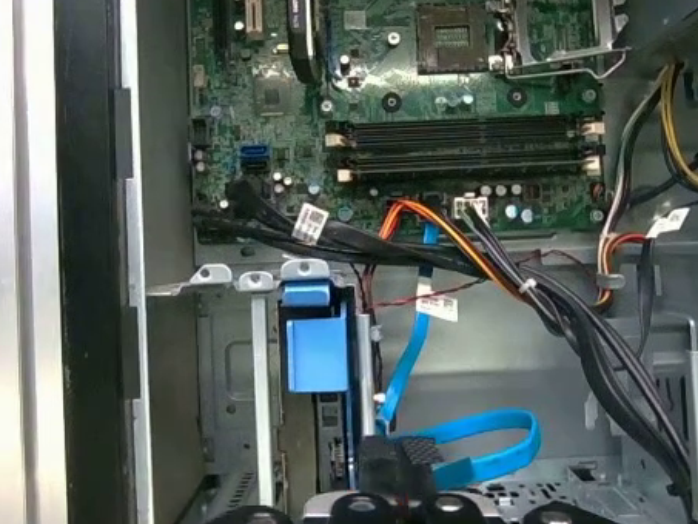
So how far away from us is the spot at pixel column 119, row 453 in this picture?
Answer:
~208 millimetres.
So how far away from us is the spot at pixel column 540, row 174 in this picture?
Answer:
~358 millimetres.
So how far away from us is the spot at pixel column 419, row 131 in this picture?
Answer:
~353 millimetres.
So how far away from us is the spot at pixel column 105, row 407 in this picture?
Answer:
~207 millimetres.
